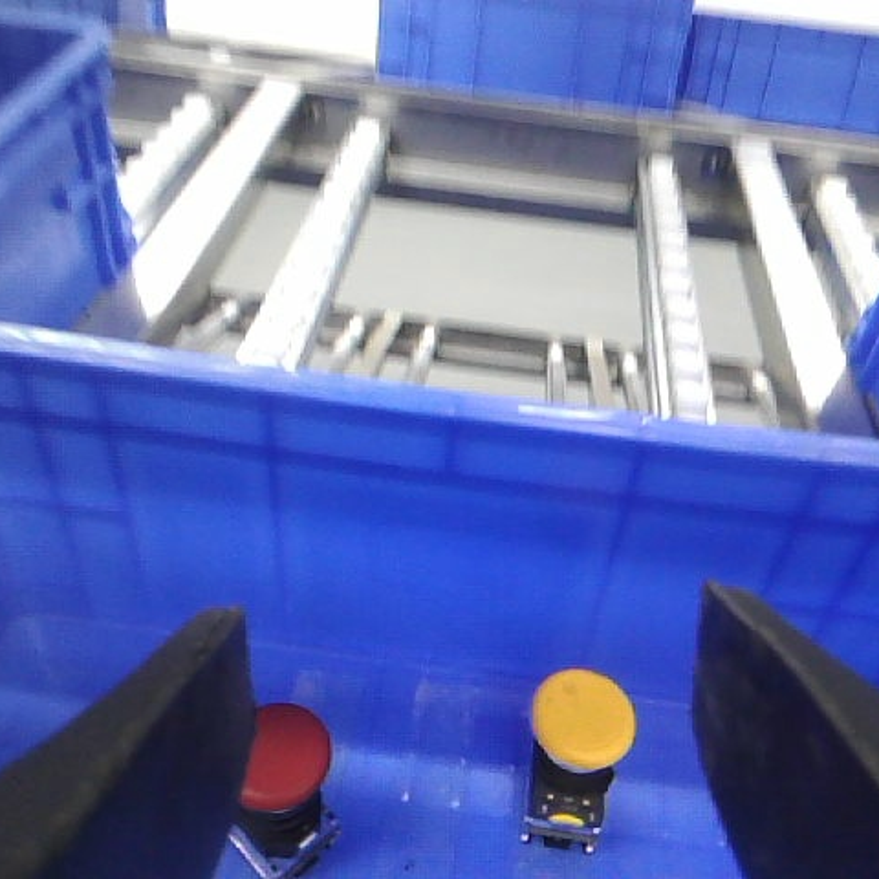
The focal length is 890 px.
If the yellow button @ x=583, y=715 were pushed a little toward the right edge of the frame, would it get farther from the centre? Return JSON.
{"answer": "yes"}
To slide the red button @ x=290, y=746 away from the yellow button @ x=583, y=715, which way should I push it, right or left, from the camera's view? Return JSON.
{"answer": "left"}
